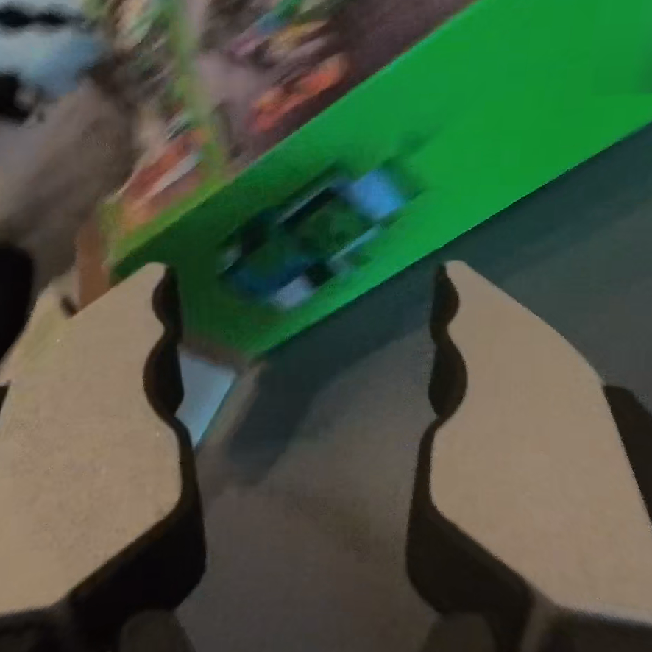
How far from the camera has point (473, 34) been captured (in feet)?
0.544

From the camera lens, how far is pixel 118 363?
95mm

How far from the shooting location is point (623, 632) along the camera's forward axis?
6.2 cm

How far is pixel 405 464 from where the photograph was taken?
22.0 centimetres

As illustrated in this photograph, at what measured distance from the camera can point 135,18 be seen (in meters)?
0.277

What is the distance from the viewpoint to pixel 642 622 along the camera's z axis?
6.3cm

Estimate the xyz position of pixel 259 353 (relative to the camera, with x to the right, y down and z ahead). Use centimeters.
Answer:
(-3.2, 1.2, 27.0)

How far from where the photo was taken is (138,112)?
23.7 cm

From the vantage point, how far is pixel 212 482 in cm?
26.5

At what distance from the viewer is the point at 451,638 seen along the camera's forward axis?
60 millimetres
